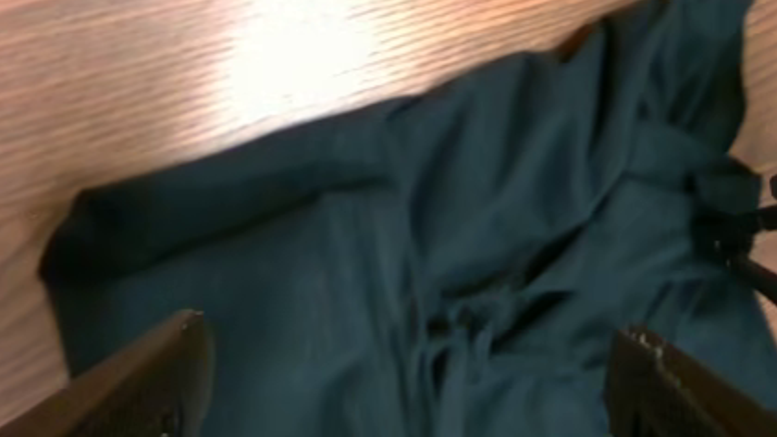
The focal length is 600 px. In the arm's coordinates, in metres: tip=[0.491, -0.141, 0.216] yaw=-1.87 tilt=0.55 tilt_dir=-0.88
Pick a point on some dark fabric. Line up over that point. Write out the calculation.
Dark fabric: at (417, 250)
Spot straight below the gripper: (272, 194)
Offset right in the image ≈ 0.077 m
Offset up in the image ≈ -0.032 m
Image right, in the arm's axes = (cos(yaw), sin(yaw)) = (cos(-1.87), sin(-1.87)) = (-0.295, -0.956)
Image up, in the arm's axes = (-sin(yaw), cos(yaw)) = (0.956, -0.295)
Move = offset right × image right + offset up × image up = 0.077 × (-0.295, -0.956) + (-0.032) × (0.956, -0.295) = (-0.053, -0.064) m
Target = tip + move = (0.491, -0.141) + (-0.053, -0.064) = (0.438, -0.205) m
Length of the move = √((-0.053)² + (-0.064)²) = 0.083 m
Already lined up (within 0.02 m)? 0.083 ≥ 0.02, so no
